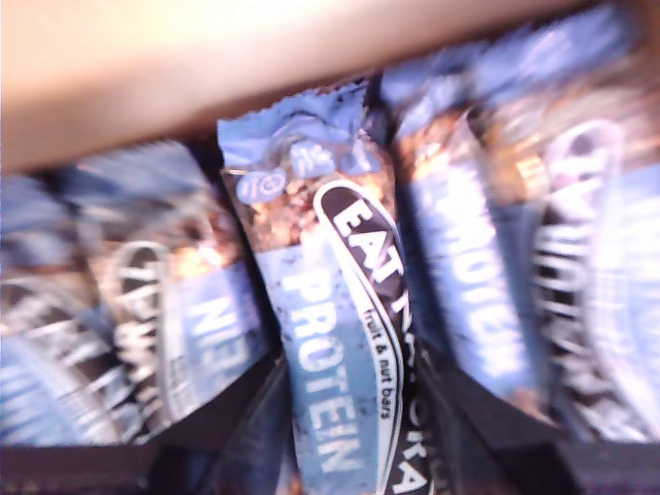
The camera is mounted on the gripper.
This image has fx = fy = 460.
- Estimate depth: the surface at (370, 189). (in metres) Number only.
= 0.115
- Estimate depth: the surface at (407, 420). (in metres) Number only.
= 0.117
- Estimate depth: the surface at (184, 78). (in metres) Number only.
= 0.129
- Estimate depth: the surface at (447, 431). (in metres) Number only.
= 0.095
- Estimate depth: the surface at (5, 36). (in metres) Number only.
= 0.112
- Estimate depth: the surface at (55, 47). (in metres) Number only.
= 0.117
